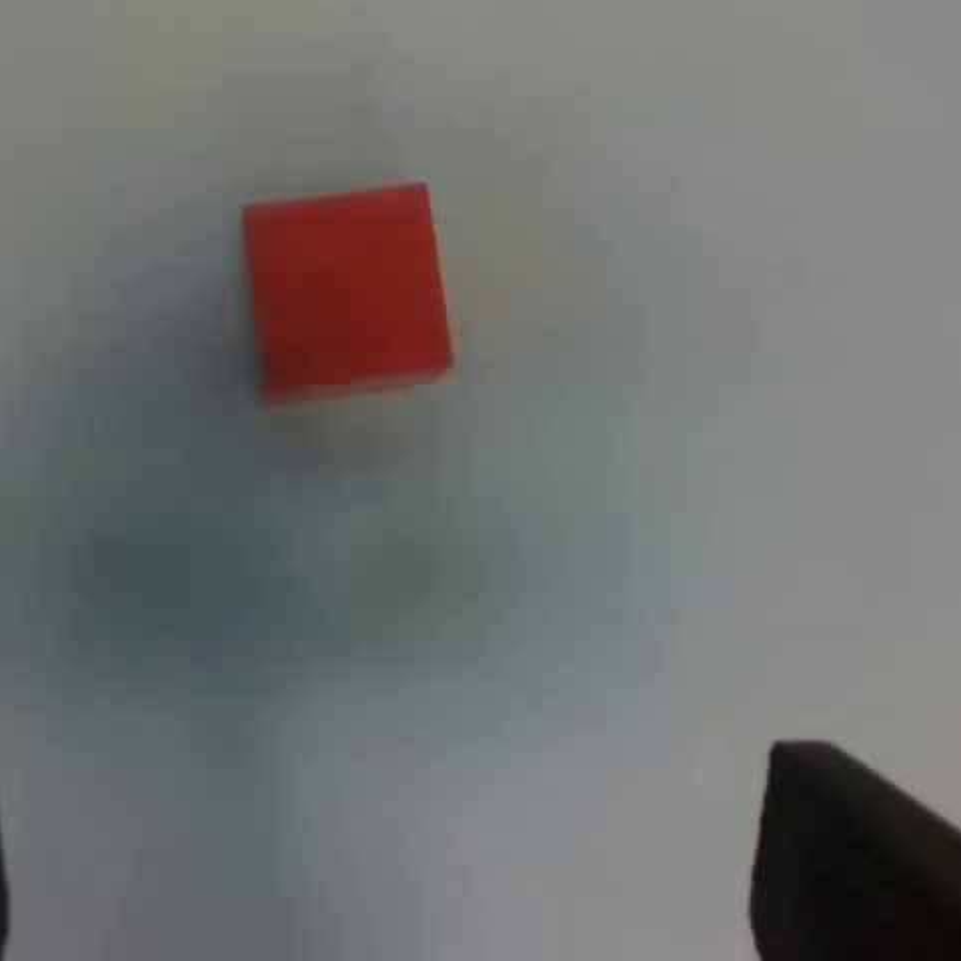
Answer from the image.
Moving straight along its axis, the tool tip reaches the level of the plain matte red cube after 15.7 centimetres.
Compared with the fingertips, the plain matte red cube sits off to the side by 0.6 centimetres to the left.
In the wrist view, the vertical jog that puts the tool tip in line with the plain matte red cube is 1.3 centimetres up.
